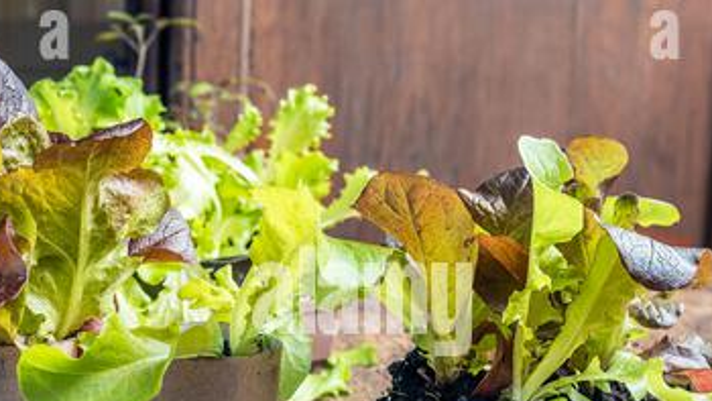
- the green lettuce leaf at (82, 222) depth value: 78.6 centimeters
